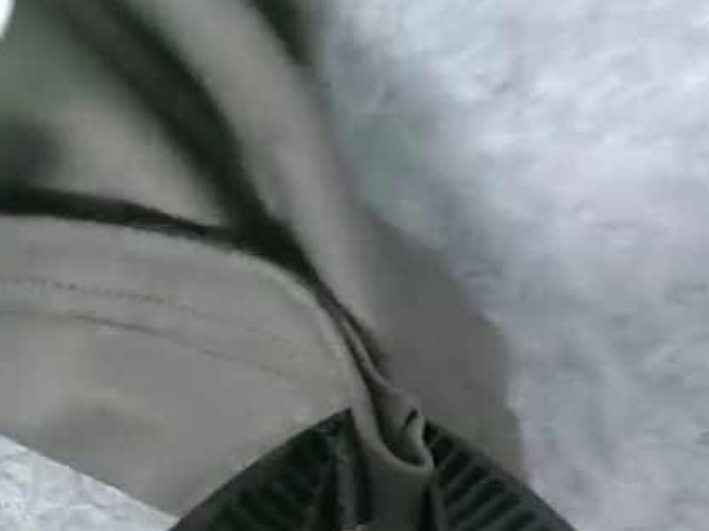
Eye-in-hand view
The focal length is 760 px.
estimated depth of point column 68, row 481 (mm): 175
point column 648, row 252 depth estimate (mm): 155
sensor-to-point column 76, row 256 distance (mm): 147
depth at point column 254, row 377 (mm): 153
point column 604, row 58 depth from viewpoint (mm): 145
